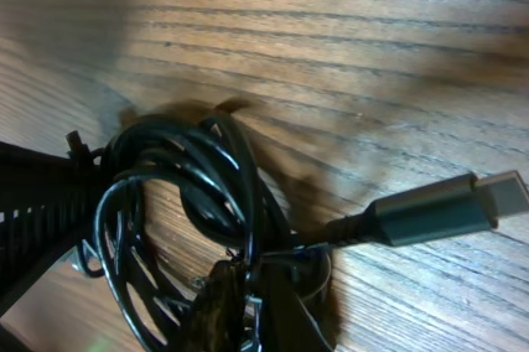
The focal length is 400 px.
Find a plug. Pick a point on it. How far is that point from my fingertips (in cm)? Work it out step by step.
Where the fingertips would meet: at (255, 283), depth ≈ 9.5 cm
Plug: at (456, 206), depth ≈ 8.5 cm
Ahead = object depth − fingertip depth = 8.5 − 9.5 = -1.0 cm
Right of the fingertips ≈ 4.3 cm
Down from the fingertips ≈ -2.0 cm
Total distance = √(ahead² + right² + down²) = √((-1.0)² + 4.3² + (-2.0)²) = 4.8 cm
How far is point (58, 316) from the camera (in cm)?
33.7
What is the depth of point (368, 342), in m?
0.154
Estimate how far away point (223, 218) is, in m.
0.137
